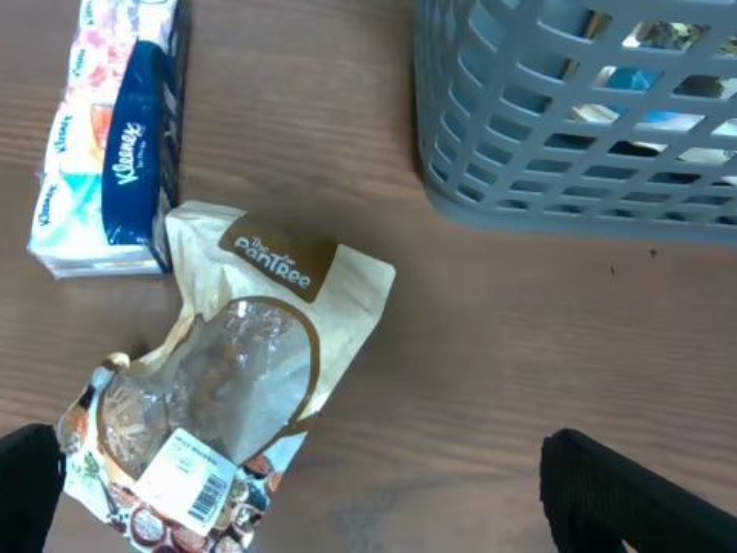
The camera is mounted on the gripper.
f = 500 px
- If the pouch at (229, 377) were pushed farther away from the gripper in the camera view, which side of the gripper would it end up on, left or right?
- Left
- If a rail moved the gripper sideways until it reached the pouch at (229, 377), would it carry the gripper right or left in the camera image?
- Left
